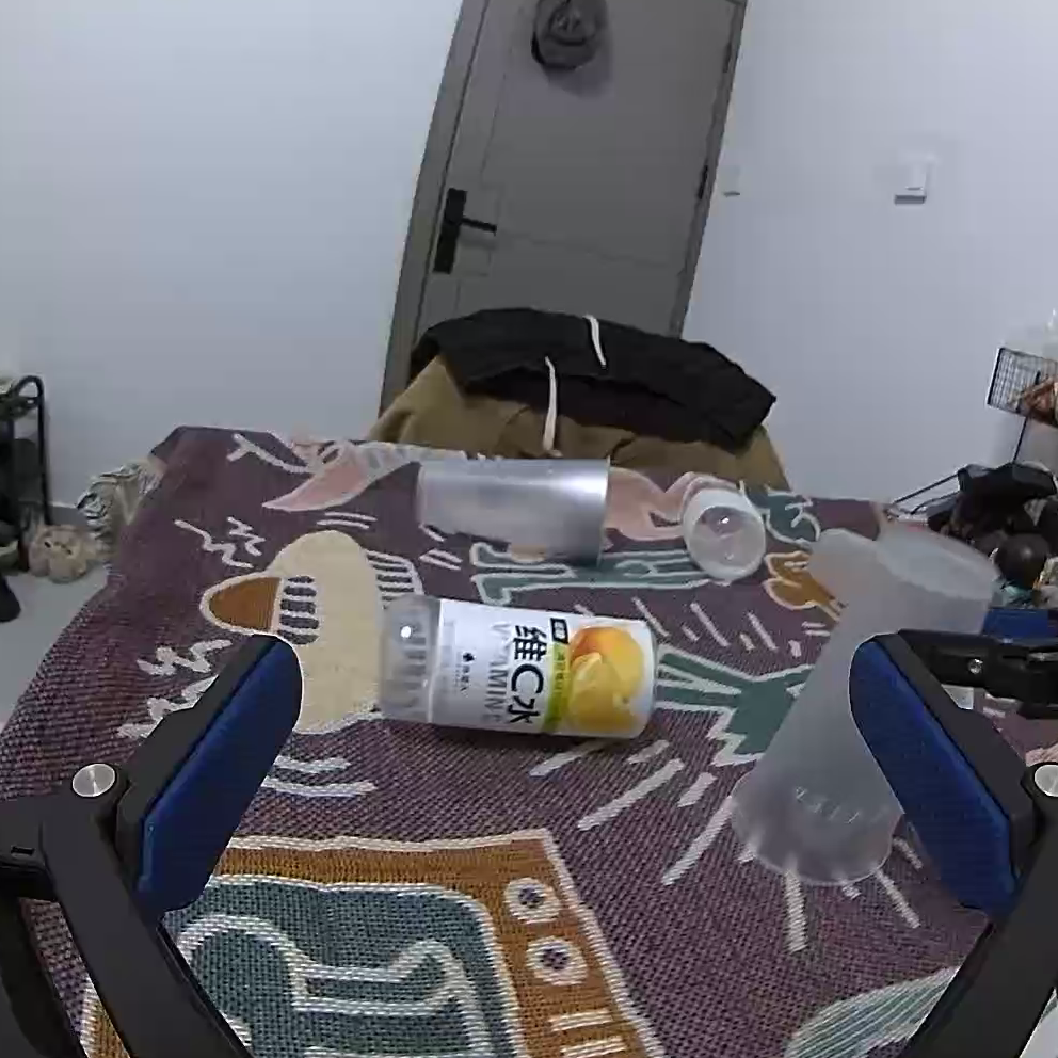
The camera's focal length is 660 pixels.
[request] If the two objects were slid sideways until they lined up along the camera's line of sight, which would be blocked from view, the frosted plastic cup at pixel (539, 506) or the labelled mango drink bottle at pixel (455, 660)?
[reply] The frosted plastic cup.
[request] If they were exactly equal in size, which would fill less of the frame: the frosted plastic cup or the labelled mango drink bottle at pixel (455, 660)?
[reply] The frosted plastic cup.
